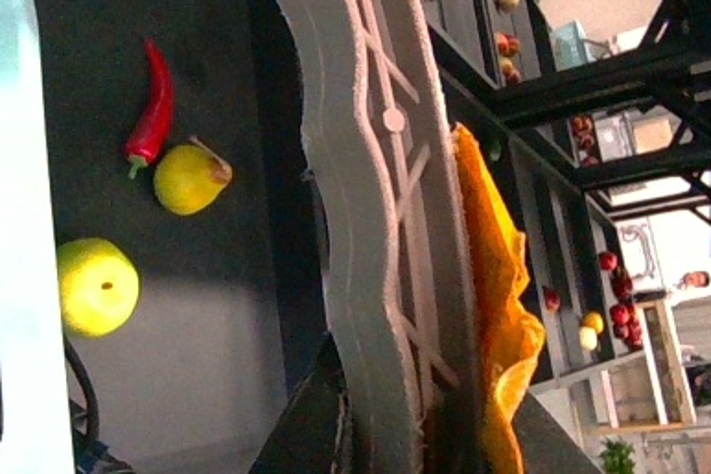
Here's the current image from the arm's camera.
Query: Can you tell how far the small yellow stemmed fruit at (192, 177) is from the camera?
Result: That's 73.1 cm.
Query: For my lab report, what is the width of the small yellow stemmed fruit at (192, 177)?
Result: Close to 6.6 cm.
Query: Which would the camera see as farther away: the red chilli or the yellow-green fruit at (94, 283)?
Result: Probably the red chilli.
